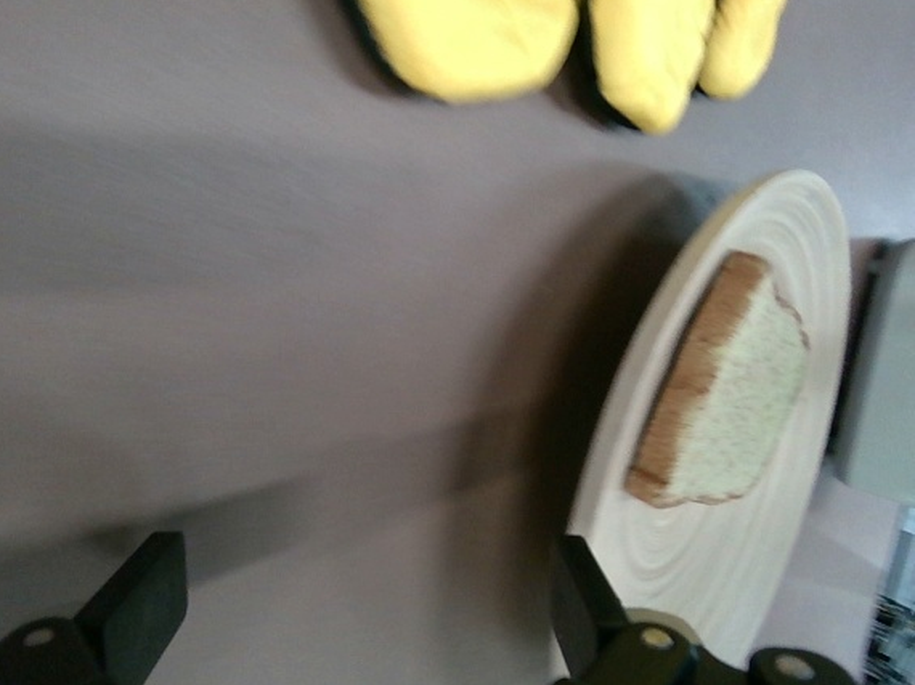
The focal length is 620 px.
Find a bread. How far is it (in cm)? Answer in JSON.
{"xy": [724, 401], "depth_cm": 23.3}
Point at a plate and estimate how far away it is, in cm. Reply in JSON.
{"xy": [707, 565], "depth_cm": 33.1}
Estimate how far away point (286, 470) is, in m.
0.169
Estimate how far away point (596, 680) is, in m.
0.092
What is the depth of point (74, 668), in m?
0.098
